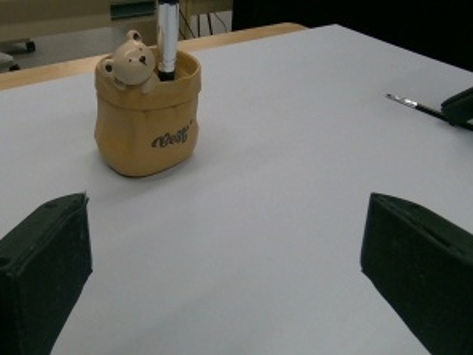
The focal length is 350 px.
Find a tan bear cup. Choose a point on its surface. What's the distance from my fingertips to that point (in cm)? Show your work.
Where the fingertips would meet: pixel (220, 214), depth ≈ 11.4 cm
Tan bear cup: pixel (146, 130), depth ≈ 25.1 cm
Forward = object depth - fingertip depth = 25.1 - 11.4 = 13.7 cm
Right of the fingertips ≈ -4.2 cm
Down from the fingertips ≈ -5.2 cm
Distance = sqrt(forward^2 + right^2 + down^2) = sqrt(13.7^2 + (-4.2)^2 + (-5.2)^2) = 15.2 cm
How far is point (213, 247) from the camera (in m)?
0.231
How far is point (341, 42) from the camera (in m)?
0.574
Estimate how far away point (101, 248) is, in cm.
22.5
